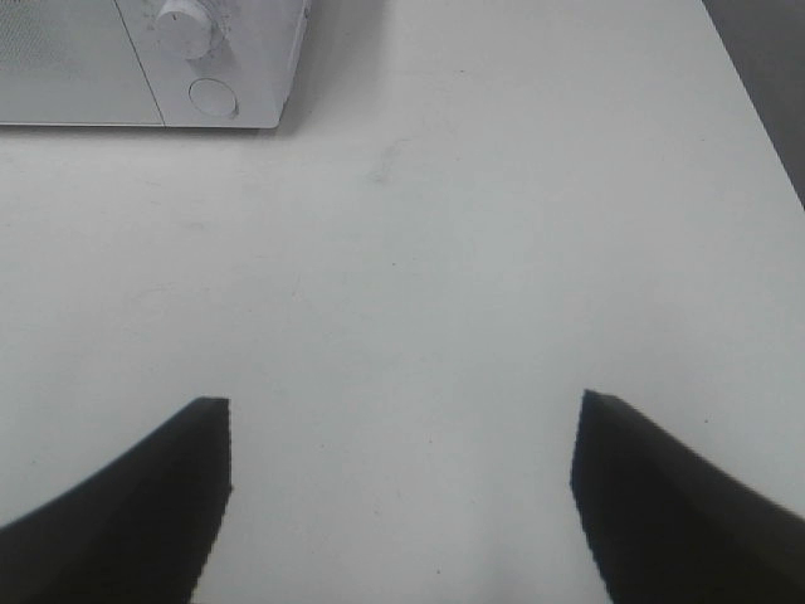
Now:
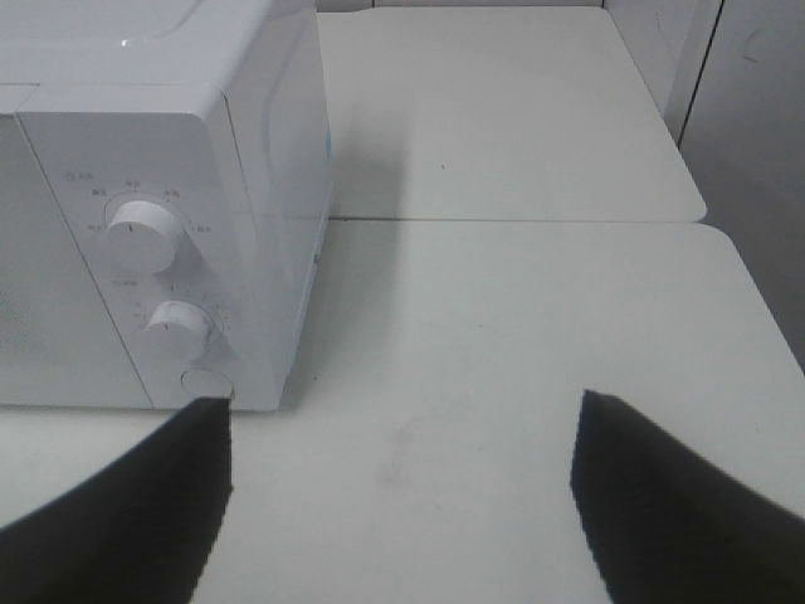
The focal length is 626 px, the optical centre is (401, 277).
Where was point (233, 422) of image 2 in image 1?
[238, 144]
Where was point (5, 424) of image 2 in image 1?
[33, 148]
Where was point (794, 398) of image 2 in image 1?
[739, 117]
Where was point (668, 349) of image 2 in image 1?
[632, 84]
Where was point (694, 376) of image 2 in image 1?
[653, 104]
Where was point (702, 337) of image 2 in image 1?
[664, 75]
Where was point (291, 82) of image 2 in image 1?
out of view
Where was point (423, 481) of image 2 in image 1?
[408, 182]
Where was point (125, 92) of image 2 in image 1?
out of view
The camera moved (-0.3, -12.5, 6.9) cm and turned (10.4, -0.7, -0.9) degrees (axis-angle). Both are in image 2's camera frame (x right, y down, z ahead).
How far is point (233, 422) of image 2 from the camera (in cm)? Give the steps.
Match in image 1: (238, 144)
Lens distortion: small
Corrected for the turn = (238, 144) rotated by (-10.4, 0.7, 0.9) degrees = (251, 257)
Disparity in y = 257 - 422 = -165 px
Pixels from centre = 257 - 277 = -20 px
Depth = (focal length * move down - pixels from centre * move ahead) / disparity = (626 * (-12.5) - (-20) * 6.9) / (-165) = (-7825 - (-138)) / (-165) = -7687 / (-165) = 46.6 cm
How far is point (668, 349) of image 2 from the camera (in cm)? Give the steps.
Match in image 1: (632, 84)
Lens distortion: small
Corrected for the turn = (632, 84) rotated by (-10.4, 0.7, 0.9) degrees = (634, 206)
Disparity in y = 206 - 349 = -143 px
Pixels from centre = 206 - 277 = -71 px
Depth = (focal length * move down - pixels from centre * move ahead) / disparity = (626 * (-12.5) - (-71) * 6.9) / (-143) = (-7825 - (-489.9)) / (-143) = -7335.1 / (-143) = 51.3 cm
